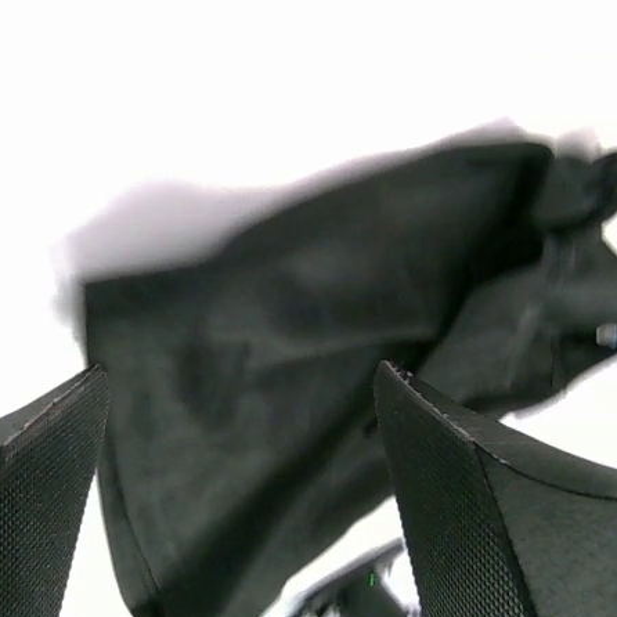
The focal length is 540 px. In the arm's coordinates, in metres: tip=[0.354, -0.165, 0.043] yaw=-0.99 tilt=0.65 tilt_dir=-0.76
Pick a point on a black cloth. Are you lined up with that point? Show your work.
Black cloth: pixel (459, 264)
Going straight down, the gripper lands at: (176, 306)
Offset right in the image ≈ 0.164 m
Offset up in the image ≈ -0.061 m (measured in the arm's xy plane; from this camera angle, the point appears above the landing spot)
Image right, in the arm's axes = (cos(yaw), sin(yaw)) = (cos(-0.99), sin(-0.99)) = (0.549, -0.836)
Image up, in the arm's axes = (-sin(yaw), cos(yaw)) = (0.836, 0.549)
Move = offset right × image right + offset up × image up = 0.164 × (0.549, -0.836) + (-0.061) × (0.836, 0.549) = (0.039, -0.171) m
Goal = tip + move = (0.354, -0.165) + (0.039, -0.171) = (0.393, -0.336) m
Distance to move = √(0.039² + (-0.171)²) = 0.175 m
Lined up (within 0.02 m)? 0.175 ≥ 0.02, so no
